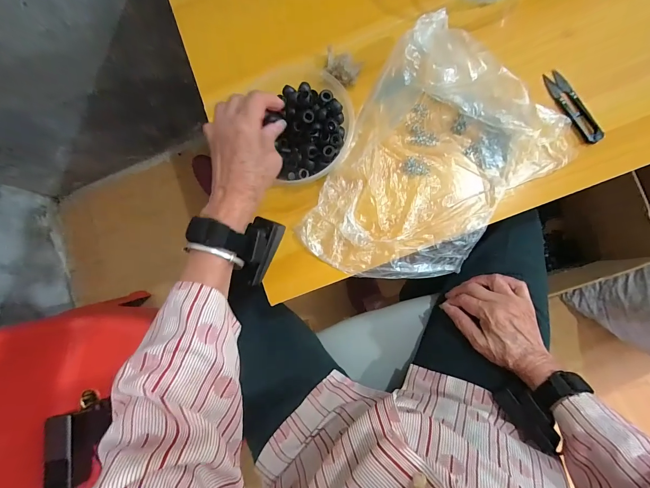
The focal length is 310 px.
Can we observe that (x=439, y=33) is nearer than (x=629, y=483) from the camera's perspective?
No

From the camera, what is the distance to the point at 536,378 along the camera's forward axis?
34.8 cm

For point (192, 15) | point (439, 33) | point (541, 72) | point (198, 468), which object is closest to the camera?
point (198, 468)

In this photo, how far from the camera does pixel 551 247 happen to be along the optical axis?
2.630 ft

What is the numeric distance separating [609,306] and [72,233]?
61.03 inches

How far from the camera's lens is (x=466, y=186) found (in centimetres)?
38.2

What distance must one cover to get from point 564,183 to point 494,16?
25.1 centimetres

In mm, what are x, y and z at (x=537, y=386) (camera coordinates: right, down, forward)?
(241, 162, 347)

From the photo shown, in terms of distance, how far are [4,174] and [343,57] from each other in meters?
1.084

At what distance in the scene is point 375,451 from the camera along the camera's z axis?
10.41 inches

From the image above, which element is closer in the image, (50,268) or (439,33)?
(439,33)

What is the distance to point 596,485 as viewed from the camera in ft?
0.969

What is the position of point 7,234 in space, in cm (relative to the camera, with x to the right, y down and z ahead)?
(-90.3, -2.6, 86.9)

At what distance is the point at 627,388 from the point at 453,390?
0.744 m

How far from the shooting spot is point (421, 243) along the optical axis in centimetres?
38.0

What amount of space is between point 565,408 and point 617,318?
58.0 centimetres

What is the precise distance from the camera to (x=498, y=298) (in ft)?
1.283

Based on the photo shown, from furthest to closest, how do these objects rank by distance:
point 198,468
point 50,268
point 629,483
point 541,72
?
1. point 50,268
2. point 541,72
3. point 629,483
4. point 198,468

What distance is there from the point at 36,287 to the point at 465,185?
115.9 cm

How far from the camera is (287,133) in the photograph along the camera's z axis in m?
0.397

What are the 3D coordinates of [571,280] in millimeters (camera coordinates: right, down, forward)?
(612, 91, 758)

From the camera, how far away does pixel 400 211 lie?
0.389m
